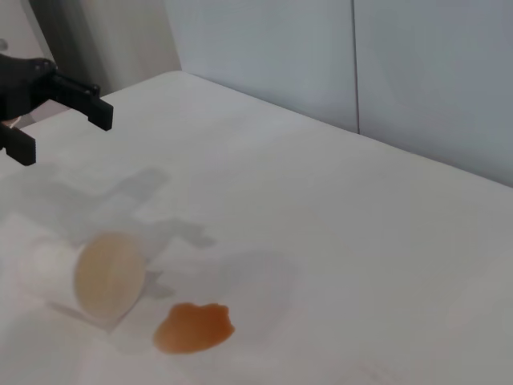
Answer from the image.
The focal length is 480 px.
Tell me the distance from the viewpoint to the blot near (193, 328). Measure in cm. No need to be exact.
37 cm
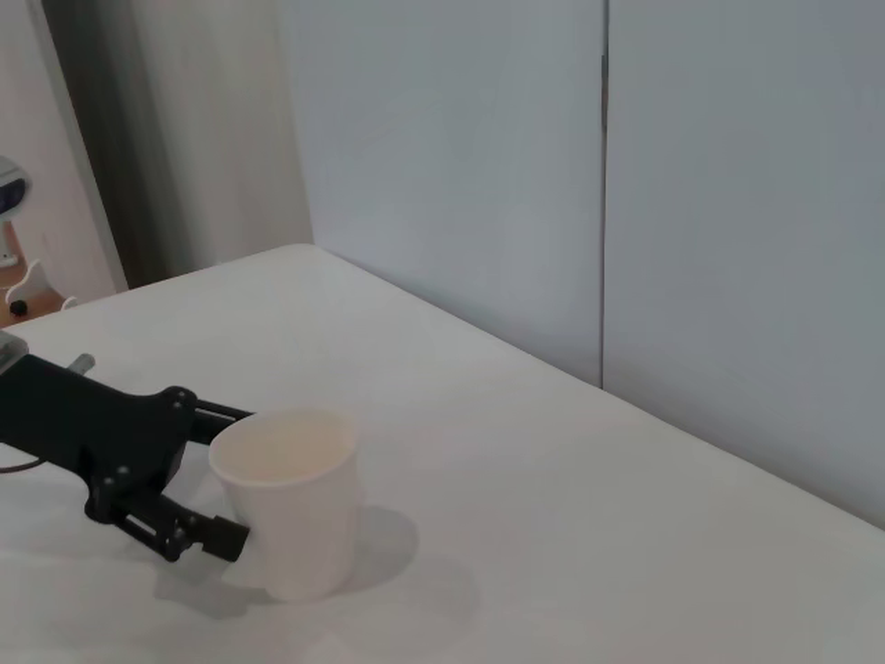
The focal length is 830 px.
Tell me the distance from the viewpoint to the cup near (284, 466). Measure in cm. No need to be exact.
44 cm
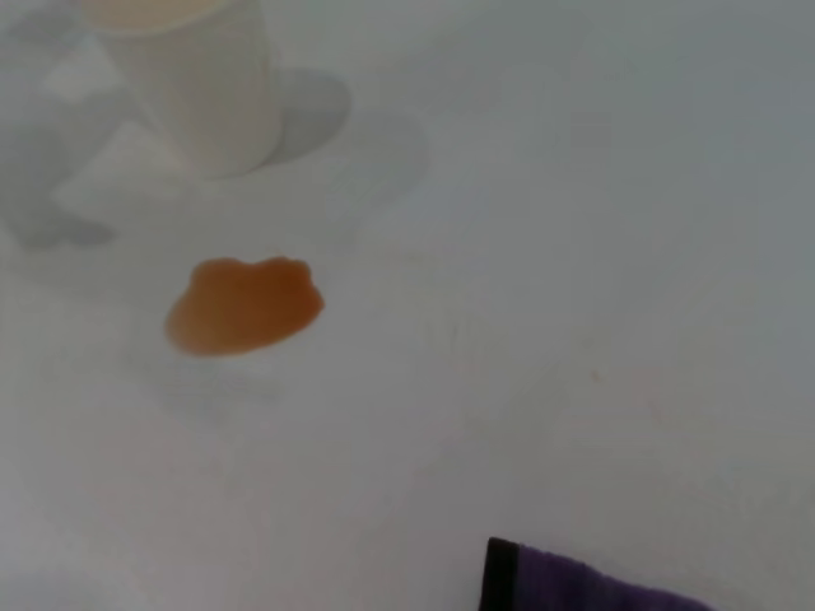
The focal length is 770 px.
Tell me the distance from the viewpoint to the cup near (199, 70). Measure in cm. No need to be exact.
30 cm
